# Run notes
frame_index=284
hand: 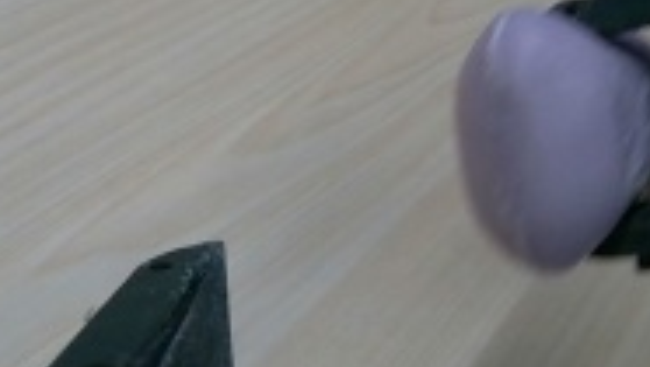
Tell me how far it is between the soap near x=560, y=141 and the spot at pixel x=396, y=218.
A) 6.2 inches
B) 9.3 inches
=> A
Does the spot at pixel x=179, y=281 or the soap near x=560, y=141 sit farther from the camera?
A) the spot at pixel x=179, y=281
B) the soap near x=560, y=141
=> B
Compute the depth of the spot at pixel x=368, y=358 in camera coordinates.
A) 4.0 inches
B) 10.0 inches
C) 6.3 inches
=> B
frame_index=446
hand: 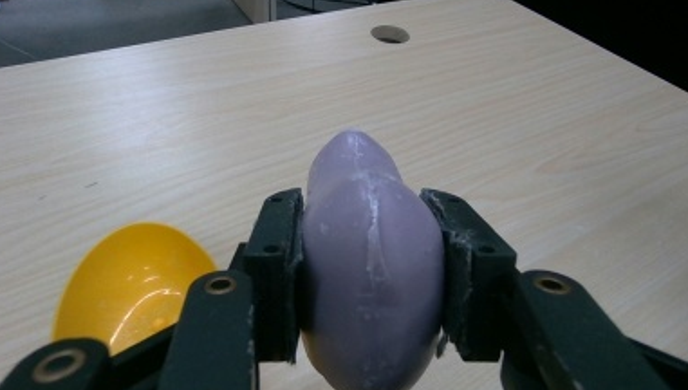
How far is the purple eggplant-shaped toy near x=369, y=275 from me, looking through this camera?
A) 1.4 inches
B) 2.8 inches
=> B
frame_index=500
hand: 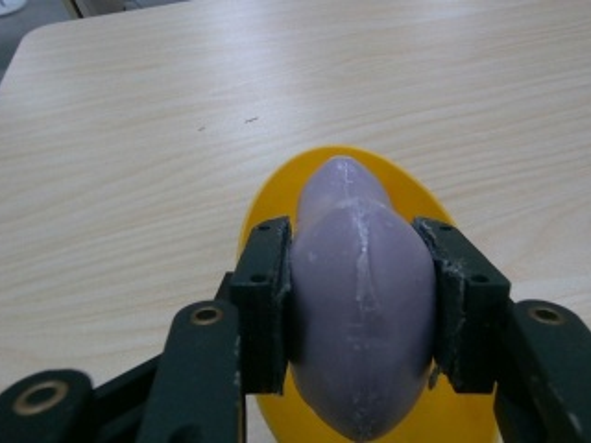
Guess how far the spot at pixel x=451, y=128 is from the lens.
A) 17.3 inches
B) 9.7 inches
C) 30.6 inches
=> B
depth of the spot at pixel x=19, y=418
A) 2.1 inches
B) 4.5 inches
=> A
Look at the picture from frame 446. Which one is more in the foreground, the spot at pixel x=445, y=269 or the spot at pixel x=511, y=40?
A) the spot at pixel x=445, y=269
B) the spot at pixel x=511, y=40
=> A
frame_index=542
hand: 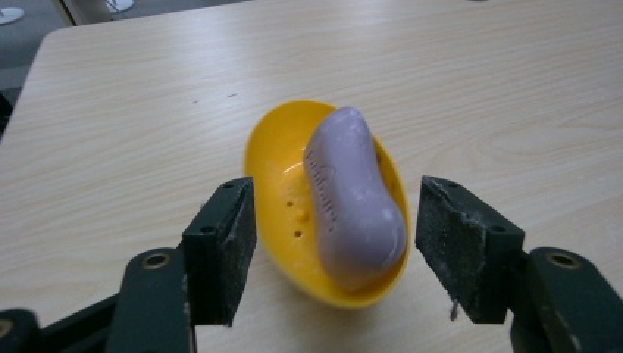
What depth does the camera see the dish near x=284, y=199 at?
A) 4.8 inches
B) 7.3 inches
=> B
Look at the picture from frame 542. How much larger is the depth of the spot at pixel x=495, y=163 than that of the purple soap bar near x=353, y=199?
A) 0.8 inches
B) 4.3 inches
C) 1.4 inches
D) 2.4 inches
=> B
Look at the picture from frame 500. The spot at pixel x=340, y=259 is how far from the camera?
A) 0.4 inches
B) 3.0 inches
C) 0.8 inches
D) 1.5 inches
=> B
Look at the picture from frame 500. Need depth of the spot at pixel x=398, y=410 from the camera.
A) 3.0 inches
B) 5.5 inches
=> A
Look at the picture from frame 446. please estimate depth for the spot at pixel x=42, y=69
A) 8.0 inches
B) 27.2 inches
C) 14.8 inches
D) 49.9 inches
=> C
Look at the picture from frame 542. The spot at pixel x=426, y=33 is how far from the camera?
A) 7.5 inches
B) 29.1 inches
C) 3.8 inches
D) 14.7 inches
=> D
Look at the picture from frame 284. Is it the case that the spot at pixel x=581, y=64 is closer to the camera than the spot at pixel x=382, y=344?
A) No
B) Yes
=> B
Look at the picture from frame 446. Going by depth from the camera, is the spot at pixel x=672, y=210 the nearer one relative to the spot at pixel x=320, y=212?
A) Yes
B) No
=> B
